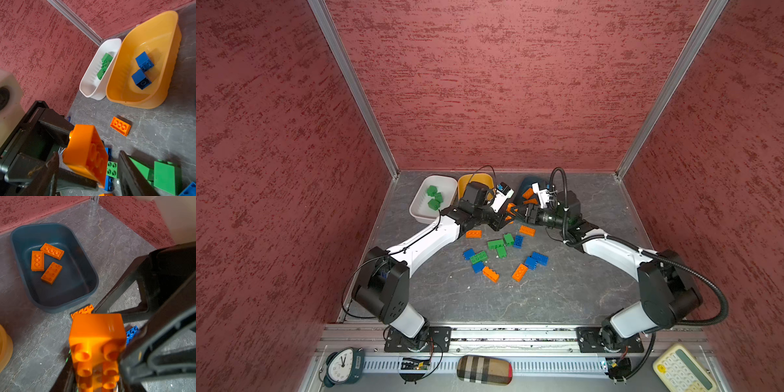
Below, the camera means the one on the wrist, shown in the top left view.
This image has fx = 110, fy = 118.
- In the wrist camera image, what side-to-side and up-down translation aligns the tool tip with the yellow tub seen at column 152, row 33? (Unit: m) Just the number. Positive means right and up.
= [0.210, 0.092]
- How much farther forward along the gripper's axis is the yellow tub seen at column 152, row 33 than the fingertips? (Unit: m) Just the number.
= 0.324
